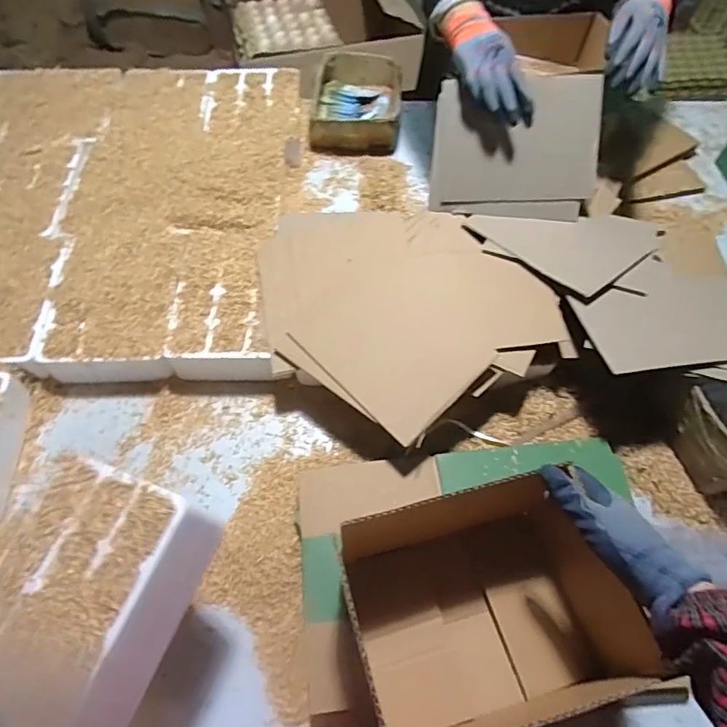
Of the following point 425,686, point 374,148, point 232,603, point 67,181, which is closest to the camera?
point 425,686

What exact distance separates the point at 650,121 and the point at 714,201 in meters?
0.240

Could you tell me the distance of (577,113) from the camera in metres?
0.778

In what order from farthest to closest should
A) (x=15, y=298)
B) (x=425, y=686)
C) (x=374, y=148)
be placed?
1. (x=374, y=148)
2. (x=15, y=298)
3. (x=425, y=686)

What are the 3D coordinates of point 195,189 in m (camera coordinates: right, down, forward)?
(-0.291, -0.302, 0.884)

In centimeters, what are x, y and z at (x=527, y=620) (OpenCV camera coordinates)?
(18.9, 29.6, 58.9)

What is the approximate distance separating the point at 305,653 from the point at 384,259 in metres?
0.542

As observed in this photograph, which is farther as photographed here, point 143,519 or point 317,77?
point 317,77

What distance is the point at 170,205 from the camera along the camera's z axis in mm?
871

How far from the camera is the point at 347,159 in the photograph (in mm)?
1055

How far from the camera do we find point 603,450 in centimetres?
70.6

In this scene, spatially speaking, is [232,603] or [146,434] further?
[146,434]

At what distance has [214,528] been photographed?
0.481 metres

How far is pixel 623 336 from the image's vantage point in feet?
2.551

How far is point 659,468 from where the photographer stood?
0.717 m

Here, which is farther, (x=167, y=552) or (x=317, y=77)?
(x=317, y=77)

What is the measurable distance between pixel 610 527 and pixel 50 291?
2.690 ft

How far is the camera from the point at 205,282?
801 millimetres

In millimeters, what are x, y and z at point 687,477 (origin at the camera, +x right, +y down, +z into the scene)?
(449, 158, 707)

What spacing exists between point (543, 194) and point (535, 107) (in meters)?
0.130

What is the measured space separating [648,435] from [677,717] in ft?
1.141

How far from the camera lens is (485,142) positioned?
2.614 ft

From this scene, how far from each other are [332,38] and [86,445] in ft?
4.489
